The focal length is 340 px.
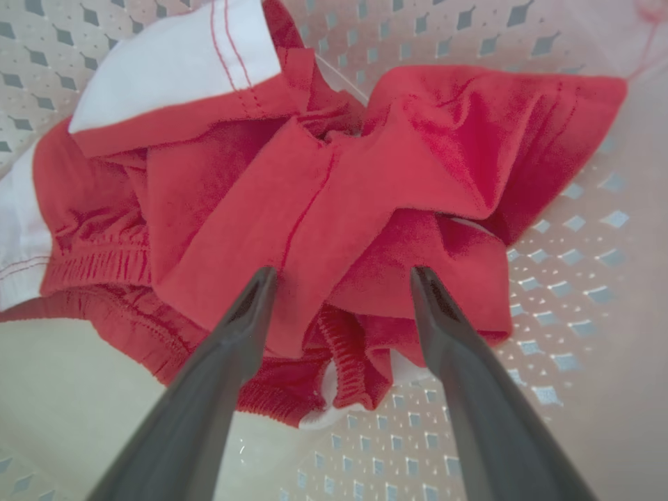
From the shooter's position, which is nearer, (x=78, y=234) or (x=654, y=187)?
(x=654, y=187)

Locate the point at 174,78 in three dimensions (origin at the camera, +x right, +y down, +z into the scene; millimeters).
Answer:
(-54, -58, 115)

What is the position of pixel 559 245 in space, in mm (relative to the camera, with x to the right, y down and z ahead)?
(83, -2, 120)

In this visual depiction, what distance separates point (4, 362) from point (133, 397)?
64 millimetres

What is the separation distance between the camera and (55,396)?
0.549 feet

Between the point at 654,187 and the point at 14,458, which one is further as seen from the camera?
the point at 14,458

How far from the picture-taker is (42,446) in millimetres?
161

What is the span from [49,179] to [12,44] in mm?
50

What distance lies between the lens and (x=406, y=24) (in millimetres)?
127

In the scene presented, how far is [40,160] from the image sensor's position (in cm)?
14.1

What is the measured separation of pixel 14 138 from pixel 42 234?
0.138 feet

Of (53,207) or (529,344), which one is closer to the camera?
(529,344)

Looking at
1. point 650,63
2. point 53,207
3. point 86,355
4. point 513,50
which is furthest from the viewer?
point 86,355

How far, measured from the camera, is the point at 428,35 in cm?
12.5

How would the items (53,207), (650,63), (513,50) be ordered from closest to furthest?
(650,63) < (513,50) < (53,207)

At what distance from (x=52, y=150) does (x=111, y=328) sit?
8.3 cm

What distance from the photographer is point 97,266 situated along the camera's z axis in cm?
14.6

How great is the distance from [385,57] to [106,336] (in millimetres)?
182

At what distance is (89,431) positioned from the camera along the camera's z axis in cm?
17.2

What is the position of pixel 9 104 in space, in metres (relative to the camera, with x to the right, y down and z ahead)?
(-0.128, -0.058, 0.130)

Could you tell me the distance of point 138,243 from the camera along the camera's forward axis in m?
0.146

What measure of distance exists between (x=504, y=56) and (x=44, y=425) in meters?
0.263

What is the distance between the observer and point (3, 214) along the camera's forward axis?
5.65 inches
